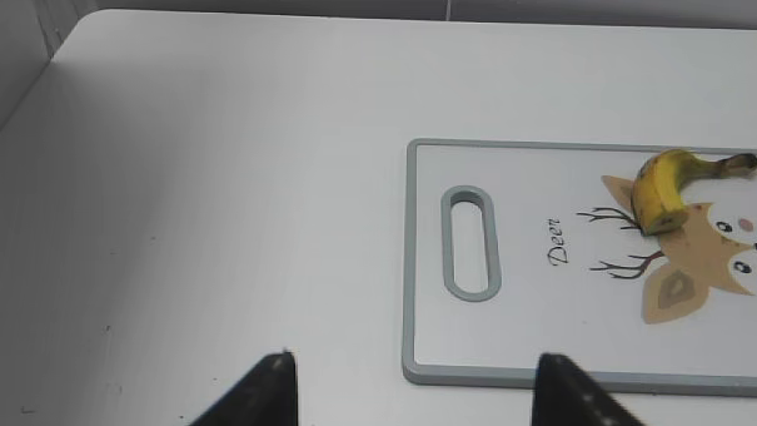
The distance between the lens and the board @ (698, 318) is 16.3in.
The along-axis distance from the fingertips to the banana works out to 12.8in.
Measured left/right from the fingertips, the banana sits 7.0in right.
I need to move sideways to line up with the board, and the move is 7.6in right.
